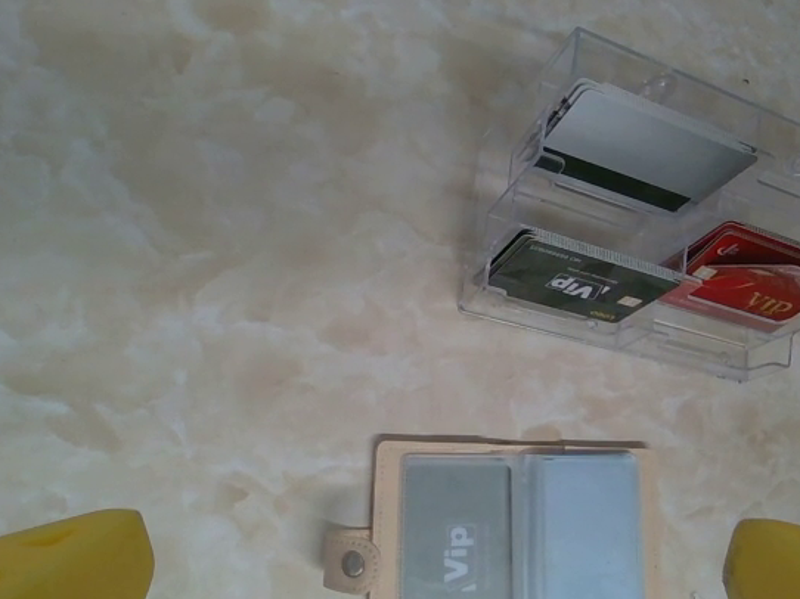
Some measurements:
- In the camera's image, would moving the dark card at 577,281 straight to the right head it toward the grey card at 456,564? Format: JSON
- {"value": "no"}
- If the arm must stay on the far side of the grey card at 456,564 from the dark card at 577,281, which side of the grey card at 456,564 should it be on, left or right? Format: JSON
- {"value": "left"}
